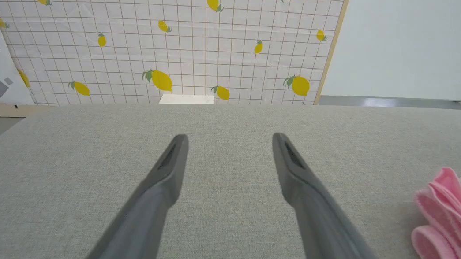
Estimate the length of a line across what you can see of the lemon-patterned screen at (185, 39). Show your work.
Real size ~ 123.9 cm
Endpoints: (5, 39), (333, 39)
Size in pixels = 333 - 5 = 328 px
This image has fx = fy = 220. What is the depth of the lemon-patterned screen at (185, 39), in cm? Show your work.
Depth = focal length * real size / size in pixels = 220 * 123.9 / 328 = 83.1 cm
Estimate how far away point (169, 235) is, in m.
0.187
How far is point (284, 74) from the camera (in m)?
0.890
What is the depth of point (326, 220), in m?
0.061
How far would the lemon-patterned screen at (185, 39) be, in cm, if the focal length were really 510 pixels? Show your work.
Depth = focal length * real size / size in pixels = 510 * 123.9 / 328 = 192.6 cm
